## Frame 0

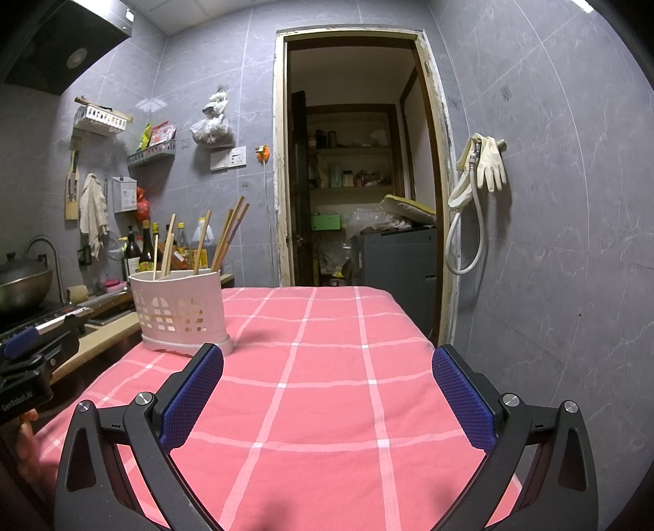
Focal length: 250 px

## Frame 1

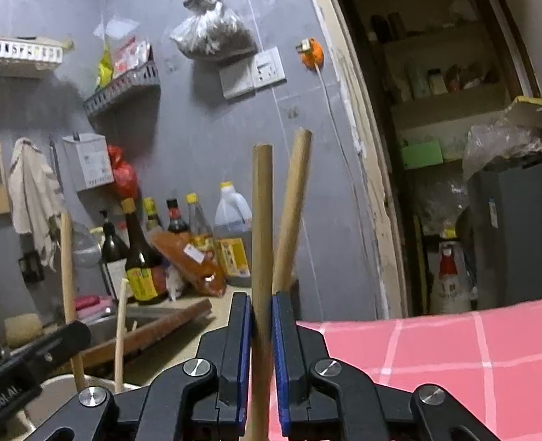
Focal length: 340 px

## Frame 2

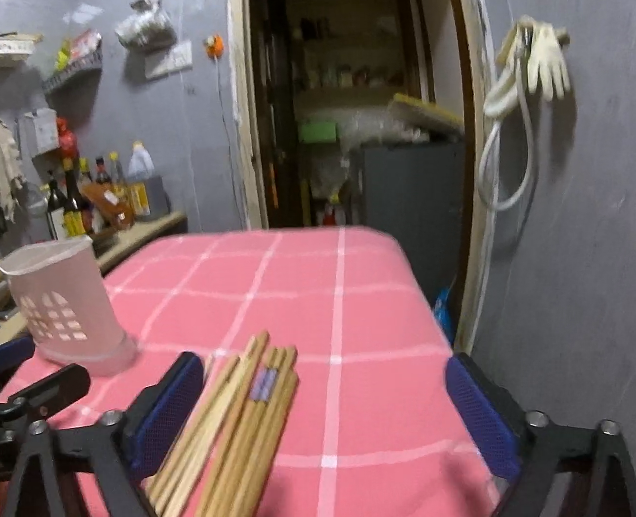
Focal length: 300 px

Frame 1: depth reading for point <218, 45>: 72.0 cm
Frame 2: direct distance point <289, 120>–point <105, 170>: 99.0 cm
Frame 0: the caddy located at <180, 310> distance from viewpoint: 32.2 cm
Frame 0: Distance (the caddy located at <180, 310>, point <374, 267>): 114.4 cm
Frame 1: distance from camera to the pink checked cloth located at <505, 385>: 22.5 cm
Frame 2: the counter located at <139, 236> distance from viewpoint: 68.0 cm
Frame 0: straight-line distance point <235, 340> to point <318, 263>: 174.9 cm
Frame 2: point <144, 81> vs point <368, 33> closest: point <144, 81>
